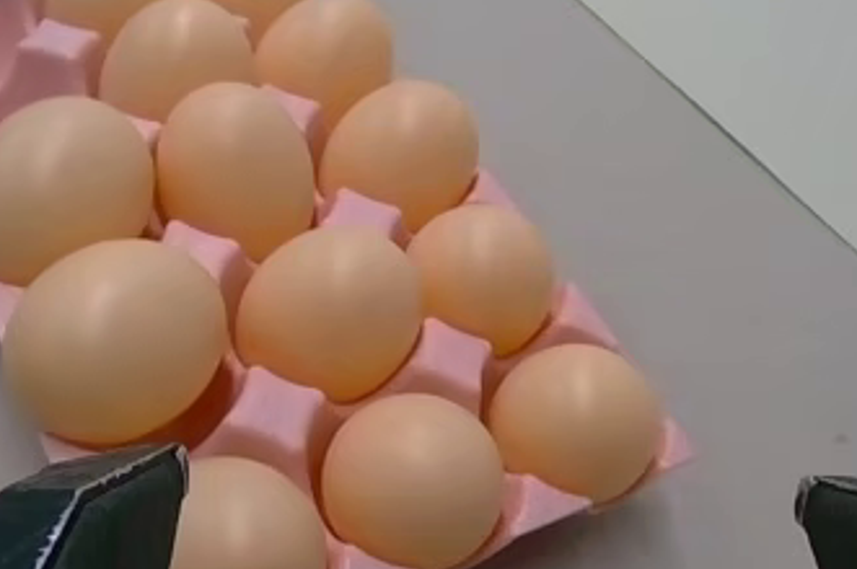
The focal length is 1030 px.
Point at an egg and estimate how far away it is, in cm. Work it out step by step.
Location: (112, 342)
Edges: (31, 415), (197, 267)
Apparent span = √((197 - 31)² + (415 - 267)²) = 222 px
Real span ≈ 4.6 cm
Distance from the camera = focal length · real span / apparent span = 1030 · 4.6 / 222 = 21.3 cm
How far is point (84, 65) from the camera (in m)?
0.282
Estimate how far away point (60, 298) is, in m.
0.206
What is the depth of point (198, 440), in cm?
22.1
